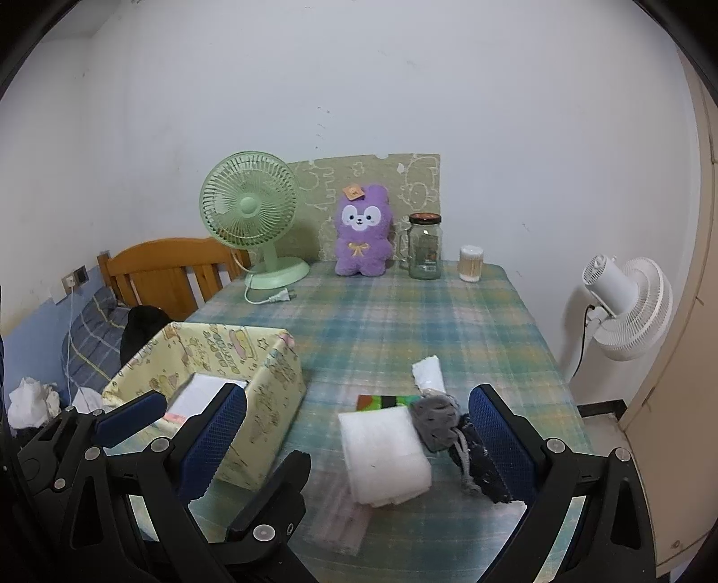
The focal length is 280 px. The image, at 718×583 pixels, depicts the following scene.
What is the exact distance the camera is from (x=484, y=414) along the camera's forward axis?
0.09 metres

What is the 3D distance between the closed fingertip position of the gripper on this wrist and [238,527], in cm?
8.5

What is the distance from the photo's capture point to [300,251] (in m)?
0.77

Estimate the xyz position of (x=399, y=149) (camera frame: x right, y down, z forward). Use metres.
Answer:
(0.103, -0.385, 0.583)

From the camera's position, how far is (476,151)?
21.49 inches

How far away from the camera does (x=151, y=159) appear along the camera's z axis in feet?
2.21

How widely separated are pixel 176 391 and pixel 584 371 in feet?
4.06

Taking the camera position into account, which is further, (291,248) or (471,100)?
(291,248)

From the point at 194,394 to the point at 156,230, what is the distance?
2.709ft

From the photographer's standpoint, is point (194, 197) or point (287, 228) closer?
point (287, 228)

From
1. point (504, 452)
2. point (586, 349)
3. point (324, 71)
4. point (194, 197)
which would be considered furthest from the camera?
point (194, 197)

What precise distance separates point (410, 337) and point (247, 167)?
1.486ft

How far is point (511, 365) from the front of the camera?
347mm

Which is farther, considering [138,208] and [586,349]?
[138,208]

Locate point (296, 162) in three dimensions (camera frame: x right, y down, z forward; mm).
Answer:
(-158, -383, 641)

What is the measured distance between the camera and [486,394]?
0.10 metres

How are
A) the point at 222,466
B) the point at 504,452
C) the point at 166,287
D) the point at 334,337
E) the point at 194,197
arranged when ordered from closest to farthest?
the point at 504,452 < the point at 222,466 < the point at 334,337 < the point at 194,197 < the point at 166,287

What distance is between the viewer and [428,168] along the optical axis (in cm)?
59.5

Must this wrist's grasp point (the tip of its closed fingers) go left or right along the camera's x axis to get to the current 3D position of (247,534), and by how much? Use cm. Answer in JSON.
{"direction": "left", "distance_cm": 3.5}

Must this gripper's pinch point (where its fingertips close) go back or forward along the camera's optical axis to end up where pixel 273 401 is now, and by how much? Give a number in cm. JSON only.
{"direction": "forward", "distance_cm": 12.4}

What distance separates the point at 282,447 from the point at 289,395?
0.06 metres

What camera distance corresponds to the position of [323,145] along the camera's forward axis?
0.61 metres

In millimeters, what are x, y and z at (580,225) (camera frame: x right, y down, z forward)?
(624, -232, 555)

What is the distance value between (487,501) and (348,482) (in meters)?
0.14

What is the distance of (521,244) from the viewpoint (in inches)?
24.83

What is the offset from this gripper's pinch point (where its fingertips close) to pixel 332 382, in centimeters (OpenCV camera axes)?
(-3.3, 6.3, 23.1)

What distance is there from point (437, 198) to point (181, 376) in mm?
657
